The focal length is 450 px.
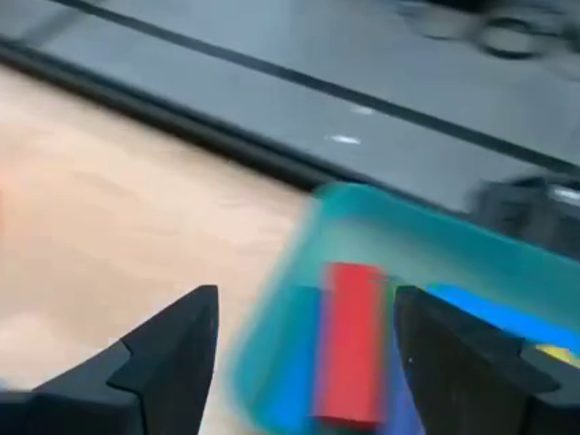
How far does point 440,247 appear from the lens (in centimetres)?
24.2

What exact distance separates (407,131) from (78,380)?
1466mm

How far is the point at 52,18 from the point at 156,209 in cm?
191.2

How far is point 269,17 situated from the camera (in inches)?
71.28

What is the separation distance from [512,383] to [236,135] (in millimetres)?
280

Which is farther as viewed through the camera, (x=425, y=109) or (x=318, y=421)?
(x=425, y=109)

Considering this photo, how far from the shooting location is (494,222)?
287 millimetres

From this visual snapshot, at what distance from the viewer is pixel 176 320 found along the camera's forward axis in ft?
0.27

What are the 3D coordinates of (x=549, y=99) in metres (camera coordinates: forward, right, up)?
(1.531, 0.861, 0.393)

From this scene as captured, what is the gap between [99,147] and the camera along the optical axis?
33.3 cm

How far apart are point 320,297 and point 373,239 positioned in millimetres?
46

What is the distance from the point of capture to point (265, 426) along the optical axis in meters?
0.21

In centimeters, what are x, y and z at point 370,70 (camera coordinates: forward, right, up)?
(160.7, 28.4, 52.1)

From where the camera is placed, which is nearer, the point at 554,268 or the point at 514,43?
the point at 554,268

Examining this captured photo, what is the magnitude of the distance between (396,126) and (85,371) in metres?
1.46

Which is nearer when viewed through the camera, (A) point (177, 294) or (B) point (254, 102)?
(A) point (177, 294)

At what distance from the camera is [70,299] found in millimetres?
258

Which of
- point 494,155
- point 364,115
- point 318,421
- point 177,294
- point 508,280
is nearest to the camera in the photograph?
point 318,421

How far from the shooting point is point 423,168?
133.9 cm

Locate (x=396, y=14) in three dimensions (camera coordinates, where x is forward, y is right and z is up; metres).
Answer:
(1.852, 0.434, 0.829)

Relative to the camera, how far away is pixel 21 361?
0.23 metres

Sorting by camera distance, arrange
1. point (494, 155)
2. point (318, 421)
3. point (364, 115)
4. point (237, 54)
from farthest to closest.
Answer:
point (237, 54), point (364, 115), point (494, 155), point (318, 421)

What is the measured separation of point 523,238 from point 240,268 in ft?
0.55
